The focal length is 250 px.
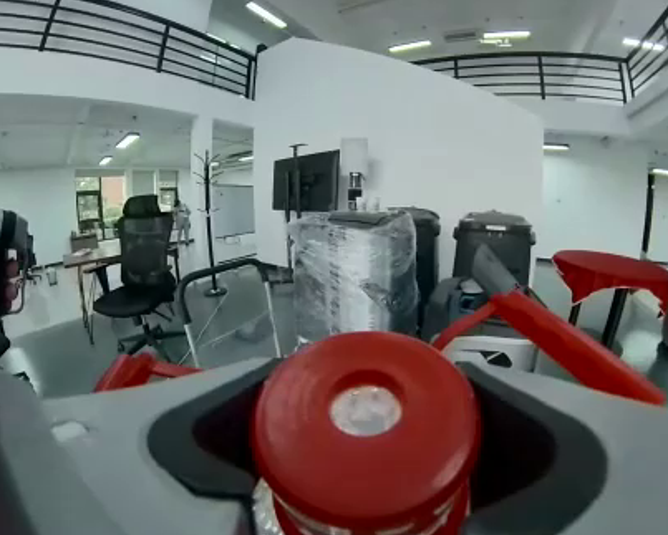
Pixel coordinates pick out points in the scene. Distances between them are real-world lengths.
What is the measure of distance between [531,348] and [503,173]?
1.884m

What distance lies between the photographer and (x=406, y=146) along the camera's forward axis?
2.422 metres

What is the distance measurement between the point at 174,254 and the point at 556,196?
6.374 m

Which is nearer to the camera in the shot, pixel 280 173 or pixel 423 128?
pixel 423 128

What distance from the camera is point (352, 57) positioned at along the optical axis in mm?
2468

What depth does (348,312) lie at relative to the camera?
4.279ft

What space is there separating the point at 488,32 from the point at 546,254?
586.6 centimetres

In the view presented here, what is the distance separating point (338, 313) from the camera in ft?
4.376

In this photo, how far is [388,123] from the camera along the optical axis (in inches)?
96.91

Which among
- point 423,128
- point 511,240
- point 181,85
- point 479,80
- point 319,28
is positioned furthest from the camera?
point 319,28

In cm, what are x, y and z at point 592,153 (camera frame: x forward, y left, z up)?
(286.7, -472.4, 203.5)

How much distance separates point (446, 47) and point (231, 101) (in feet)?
19.234

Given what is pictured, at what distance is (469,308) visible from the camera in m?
1.008

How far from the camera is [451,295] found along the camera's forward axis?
1.096 m

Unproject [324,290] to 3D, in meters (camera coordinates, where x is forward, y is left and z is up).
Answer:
(1.367, 0.055, -0.127)

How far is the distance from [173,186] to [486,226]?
9.044 meters

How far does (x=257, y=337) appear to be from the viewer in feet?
4.359

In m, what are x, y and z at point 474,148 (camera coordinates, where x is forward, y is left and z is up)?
(2.046, -1.370, 1.170)

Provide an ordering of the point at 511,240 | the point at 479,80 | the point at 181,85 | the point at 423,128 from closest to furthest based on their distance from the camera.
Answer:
the point at 511,240, the point at 423,128, the point at 181,85, the point at 479,80

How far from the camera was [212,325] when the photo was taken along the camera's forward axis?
7.570ft

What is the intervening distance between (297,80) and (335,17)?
3.800m

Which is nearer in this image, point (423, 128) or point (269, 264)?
point (423, 128)

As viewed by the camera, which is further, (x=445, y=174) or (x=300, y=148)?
(x=300, y=148)
